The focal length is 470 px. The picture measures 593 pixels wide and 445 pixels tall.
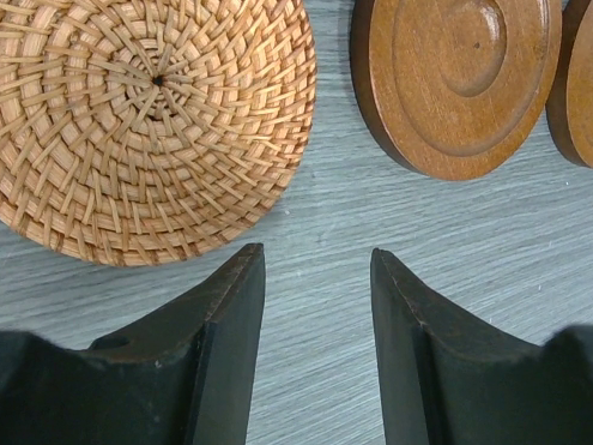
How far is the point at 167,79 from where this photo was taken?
13.3 centimetres

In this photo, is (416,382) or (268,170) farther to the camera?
(268,170)

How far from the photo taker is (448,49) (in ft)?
0.581

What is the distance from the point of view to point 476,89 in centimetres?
19.0

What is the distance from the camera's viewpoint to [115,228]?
0.139 meters

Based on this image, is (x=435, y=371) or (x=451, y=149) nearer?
(x=435, y=371)

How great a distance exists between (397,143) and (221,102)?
0.223 ft

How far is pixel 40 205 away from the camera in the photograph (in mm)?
128

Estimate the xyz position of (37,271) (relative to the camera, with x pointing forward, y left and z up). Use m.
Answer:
(0.137, 0.073, -0.014)

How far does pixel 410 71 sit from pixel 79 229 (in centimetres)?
12.3

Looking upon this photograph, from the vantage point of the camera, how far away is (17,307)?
138mm

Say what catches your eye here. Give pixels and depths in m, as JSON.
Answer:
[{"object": "woven coaster", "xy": [119, 79], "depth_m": 0.127}]

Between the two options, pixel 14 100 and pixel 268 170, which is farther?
pixel 268 170

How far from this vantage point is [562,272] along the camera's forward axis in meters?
0.279

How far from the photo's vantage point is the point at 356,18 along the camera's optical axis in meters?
0.159

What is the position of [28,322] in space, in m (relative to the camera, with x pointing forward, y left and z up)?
(0.140, 0.077, -0.029)

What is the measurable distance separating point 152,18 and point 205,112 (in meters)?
0.029

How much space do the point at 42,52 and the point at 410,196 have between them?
0.142 meters
